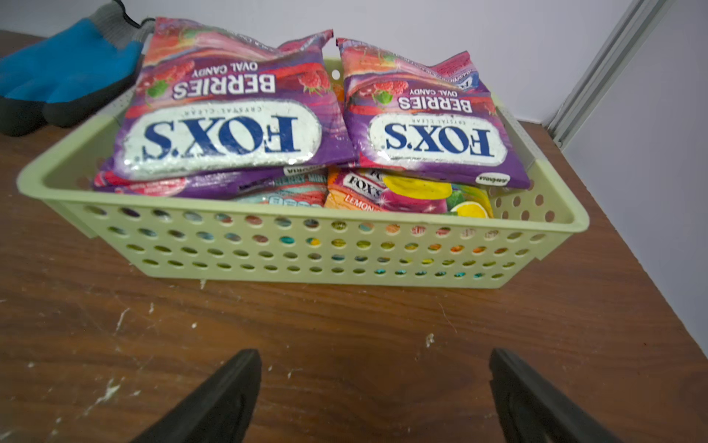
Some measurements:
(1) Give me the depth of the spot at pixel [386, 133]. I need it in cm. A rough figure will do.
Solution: approx. 17cm
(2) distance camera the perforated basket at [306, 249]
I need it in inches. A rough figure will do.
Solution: approx. 6in
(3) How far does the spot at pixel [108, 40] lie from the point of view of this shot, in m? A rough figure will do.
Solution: approx. 0.37m
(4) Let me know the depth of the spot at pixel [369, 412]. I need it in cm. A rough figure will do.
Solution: approx. 15cm
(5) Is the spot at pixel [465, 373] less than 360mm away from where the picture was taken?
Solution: yes
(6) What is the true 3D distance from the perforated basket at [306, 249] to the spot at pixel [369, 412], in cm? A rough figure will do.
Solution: approx. 10cm
